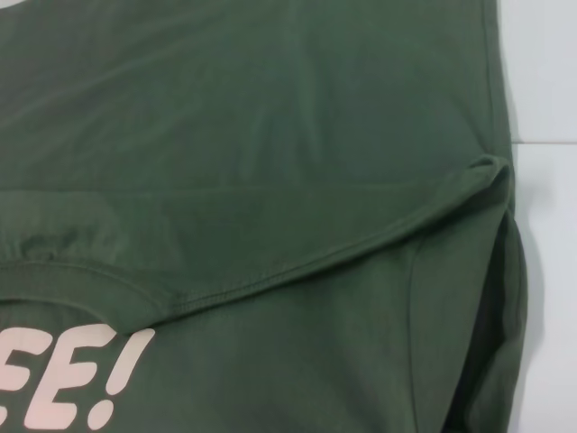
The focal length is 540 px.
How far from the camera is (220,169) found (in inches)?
13.49

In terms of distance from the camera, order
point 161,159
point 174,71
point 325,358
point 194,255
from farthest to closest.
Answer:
point 174,71 > point 161,159 > point 194,255 > point 325,358

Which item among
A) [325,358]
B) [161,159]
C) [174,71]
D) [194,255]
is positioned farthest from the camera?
[174,71]

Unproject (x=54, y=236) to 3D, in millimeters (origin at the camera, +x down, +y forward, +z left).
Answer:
(11, 339, 147)

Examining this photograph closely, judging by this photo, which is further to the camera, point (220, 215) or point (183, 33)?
point (183, 33)

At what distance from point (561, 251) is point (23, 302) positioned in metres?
0.283

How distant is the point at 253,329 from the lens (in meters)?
0.265

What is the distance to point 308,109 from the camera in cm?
35.9

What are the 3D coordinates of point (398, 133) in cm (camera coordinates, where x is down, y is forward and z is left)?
(-5.1, 32.6, -6.2)

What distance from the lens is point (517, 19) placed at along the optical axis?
36.8 cm

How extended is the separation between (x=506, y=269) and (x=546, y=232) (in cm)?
3.2

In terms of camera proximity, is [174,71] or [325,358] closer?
[325,358]

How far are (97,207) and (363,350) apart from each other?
0.197m

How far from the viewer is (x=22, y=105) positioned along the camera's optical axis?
44.2 cm

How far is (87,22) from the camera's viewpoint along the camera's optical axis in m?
0.505

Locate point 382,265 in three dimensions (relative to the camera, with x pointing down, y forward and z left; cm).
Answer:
(2.3, 26.8, -4.3)

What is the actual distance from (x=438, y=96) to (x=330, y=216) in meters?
0.110

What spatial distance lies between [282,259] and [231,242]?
0.112 ft

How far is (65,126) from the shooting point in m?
0.410

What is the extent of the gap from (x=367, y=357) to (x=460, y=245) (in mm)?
70

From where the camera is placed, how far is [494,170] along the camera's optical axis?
0.278 meters

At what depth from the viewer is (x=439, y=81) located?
0.347 m
